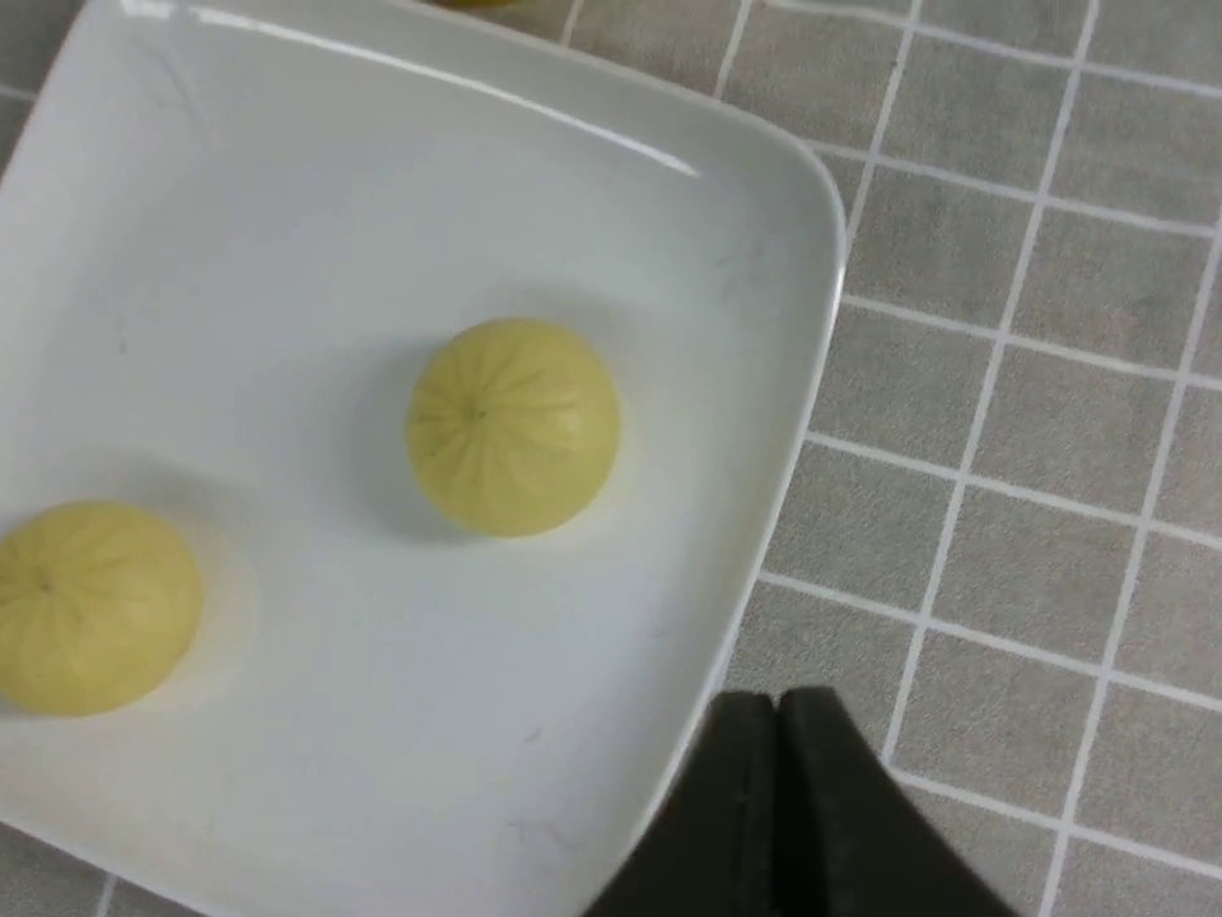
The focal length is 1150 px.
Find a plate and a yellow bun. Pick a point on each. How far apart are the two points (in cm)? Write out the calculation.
Plate: pixel (322, 180), depth ≈ 33.9 cm
Yellow bun: pixel (84, 596), depth ≈ 28.8 cm
Difference across the image ≈ 12.4 cm
Depth difference = 33.9 - 28.8 = 5.1 cm
Straight-line distance = sqrt(difference across the image^2 + depth difference^2) = sqrt(12.4^2 + 5.1^2) = 13.4 cm
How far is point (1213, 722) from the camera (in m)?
0.298
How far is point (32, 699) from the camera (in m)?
0.290
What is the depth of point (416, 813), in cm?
31.0
